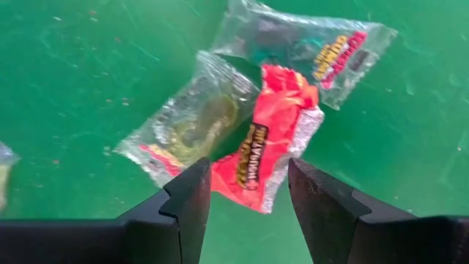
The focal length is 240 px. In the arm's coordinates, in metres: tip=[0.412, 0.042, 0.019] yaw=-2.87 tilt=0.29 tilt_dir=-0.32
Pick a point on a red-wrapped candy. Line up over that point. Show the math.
Red-wrapped candy: pixel (272, 127)
Going straight down, the gripper lands at: (257, 171)
Error right in the image ≈ 0.006 m
Error up in the image ≈ 0.022 m
Image right, in the arm's axes = (cos(yaw), sin(yaw)) = (cos(-2.87), sin(-2.87)) = (-0.963, -0.268)
Image up, in the arm's axes = (-sin(yaw), cos(yaw)) = (0.268, -0.963)
Move = error right × image right + error up × image up = 0.006 × (-0.963, -0.268) + 0.022 × (0.268, -0.963) = (0.000, -0.023) m
Goal = tip + move = (0.412, 0.042) + (0.000, -0.023) = (0.412, 0.019) m
Length of the move = √(0.000² + (-0.023)²) = 0.023 m
Lined up already (within 0.02 m)? 0.023 ≥ 0.02, so no
